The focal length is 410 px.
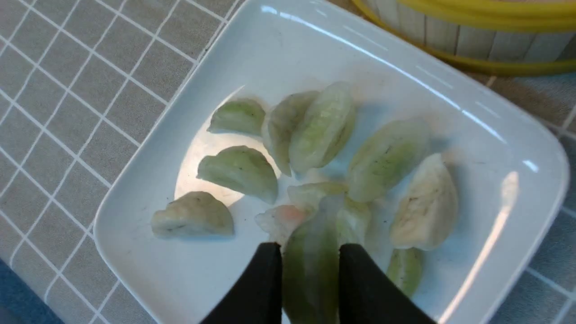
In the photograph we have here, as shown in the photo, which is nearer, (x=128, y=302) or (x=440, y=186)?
(x=440, y=186)

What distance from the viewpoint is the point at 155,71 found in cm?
35.7

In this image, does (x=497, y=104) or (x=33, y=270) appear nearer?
(x=497, y=104)

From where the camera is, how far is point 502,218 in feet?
0.769

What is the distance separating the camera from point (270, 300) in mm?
87

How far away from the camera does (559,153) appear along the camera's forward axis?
0.220 m

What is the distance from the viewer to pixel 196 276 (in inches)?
11.52

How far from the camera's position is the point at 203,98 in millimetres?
313

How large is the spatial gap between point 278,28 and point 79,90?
8.09 inches

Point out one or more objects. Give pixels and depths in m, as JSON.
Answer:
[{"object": "pale green dumpling", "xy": [311, 270], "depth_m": 0.104}, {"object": "white plate", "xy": [404, 67], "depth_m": 0.267}]

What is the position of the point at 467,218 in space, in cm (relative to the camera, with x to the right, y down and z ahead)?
(10.1, 2.9, 24.3)

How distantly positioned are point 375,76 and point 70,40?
30.6 centimetres

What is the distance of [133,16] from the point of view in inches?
14.96

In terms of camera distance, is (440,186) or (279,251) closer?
(279,251)

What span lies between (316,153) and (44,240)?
0.854 feet

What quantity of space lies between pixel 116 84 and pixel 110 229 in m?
0.139

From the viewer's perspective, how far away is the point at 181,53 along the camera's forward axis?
352mm

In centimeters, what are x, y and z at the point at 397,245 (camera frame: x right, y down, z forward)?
(5.7, 4.3, 22.9)
